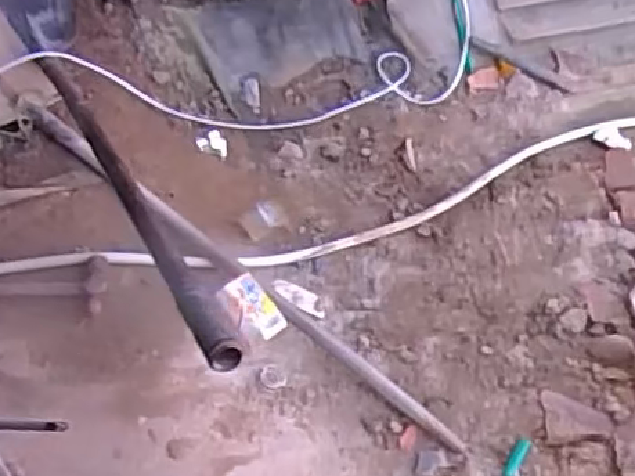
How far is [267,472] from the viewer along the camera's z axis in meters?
1.390

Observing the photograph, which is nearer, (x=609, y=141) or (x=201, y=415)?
(x=201, y=415)

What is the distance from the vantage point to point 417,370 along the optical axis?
5.252ft

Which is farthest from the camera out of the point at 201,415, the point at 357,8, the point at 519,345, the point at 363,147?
the point at 357,8

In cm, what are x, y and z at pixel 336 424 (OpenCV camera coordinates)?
(3.5, 33.7, 150.6)

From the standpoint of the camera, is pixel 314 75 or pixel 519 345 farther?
pixel 314 75

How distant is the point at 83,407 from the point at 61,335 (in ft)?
0.489

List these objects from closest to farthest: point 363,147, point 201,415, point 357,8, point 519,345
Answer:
point 201,415 → point 519,345 → point 363,147 → point 357,8

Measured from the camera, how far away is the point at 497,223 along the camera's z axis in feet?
5.919

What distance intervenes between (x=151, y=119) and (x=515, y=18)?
3.035 feet

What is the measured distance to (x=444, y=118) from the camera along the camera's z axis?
1938 mm

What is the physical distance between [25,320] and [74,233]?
214 millimetres

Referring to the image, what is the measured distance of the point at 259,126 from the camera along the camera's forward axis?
1865mm

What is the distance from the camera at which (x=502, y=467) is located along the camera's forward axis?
4.908 feet

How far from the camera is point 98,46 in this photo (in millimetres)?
1852

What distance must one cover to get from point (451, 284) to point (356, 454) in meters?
0.428

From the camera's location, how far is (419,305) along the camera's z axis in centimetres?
168.2

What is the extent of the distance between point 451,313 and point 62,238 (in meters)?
0.776

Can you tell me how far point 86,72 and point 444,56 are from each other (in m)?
0.825

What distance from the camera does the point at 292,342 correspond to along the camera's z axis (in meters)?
1.566

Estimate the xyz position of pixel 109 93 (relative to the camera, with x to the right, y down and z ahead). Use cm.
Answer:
(-44.7, -31.2, 177.8)

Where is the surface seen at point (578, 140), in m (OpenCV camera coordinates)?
(0.588, -0.220, 1.903)

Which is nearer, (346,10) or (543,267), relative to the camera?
(543,267)
